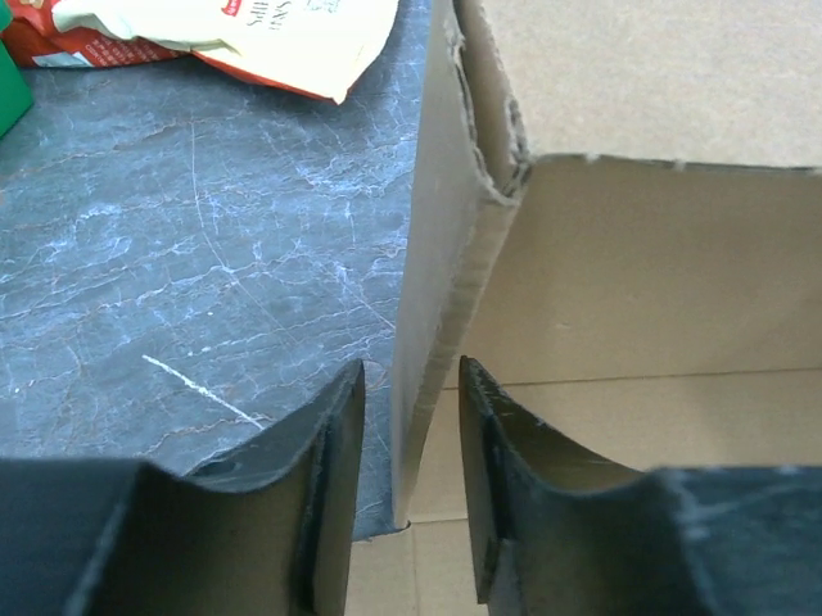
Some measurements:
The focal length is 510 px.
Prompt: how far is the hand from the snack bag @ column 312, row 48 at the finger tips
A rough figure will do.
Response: 25 cm

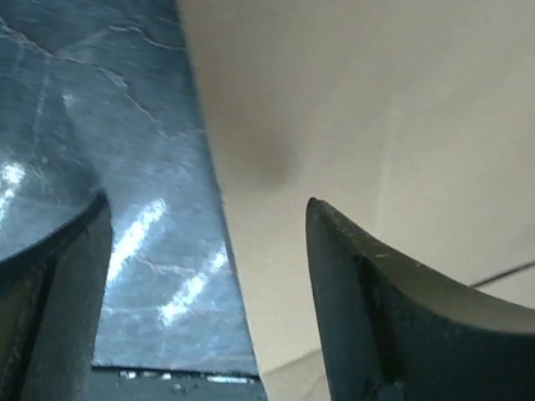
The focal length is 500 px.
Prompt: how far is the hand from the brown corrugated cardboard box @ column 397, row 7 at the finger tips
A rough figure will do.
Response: 8 cm

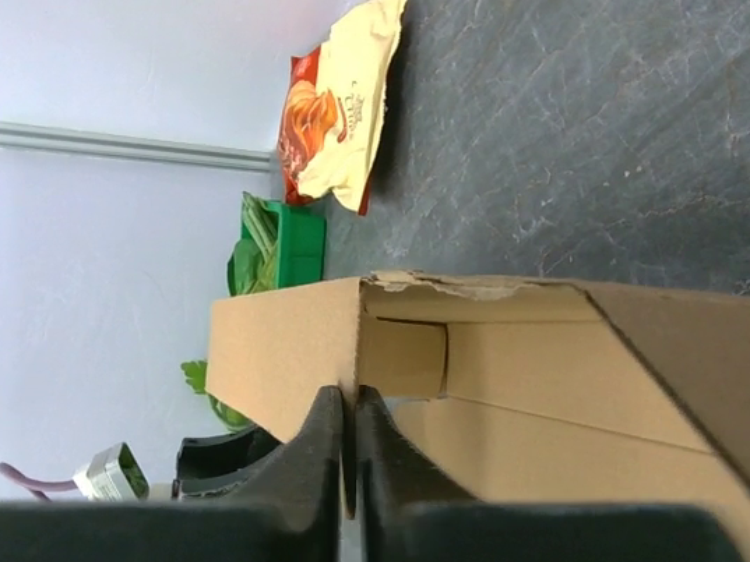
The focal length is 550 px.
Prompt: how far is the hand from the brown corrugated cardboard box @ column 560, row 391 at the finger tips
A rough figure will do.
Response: 21 cm

